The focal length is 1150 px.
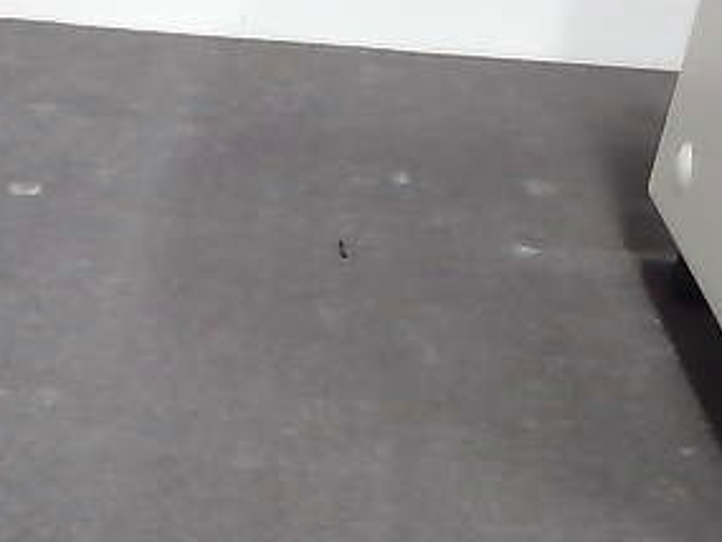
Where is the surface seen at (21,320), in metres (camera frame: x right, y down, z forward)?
(-0.124, 0.018, 0.409)

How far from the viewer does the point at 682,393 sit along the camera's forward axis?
41.7 cm

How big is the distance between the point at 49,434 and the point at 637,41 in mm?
520

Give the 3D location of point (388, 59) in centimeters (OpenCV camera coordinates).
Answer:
(1.6, -13.0, 72.7)

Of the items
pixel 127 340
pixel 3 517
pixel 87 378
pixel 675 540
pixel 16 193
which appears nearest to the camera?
pixel 3 517

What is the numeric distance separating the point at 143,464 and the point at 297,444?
1.97 inches

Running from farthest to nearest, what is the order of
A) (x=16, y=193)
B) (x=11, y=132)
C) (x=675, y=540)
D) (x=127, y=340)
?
(x=11, y=132) > (x=16, y=193) > (x=127, y=340) > (x=675, y=540)

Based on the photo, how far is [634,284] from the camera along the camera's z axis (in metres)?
0.488

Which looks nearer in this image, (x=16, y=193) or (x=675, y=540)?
(x=675, y=540)

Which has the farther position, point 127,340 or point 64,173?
point 64,173

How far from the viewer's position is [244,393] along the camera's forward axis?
38.5 cm

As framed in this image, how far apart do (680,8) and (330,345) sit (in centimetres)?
42.9

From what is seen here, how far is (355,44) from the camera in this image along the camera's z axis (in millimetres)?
736

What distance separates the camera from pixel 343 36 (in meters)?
0.732

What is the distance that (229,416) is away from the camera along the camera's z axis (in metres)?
0.371

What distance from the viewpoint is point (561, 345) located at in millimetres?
437

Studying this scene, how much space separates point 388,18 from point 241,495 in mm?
454

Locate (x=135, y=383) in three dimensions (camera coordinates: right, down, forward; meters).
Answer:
(-0.076, 0.038, 0.381)

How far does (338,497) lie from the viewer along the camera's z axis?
34.1 cm

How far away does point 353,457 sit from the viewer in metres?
0.360

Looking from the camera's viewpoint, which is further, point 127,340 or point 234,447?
point 127,340

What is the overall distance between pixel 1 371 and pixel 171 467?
77 millimetres

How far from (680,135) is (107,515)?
0.869 ft
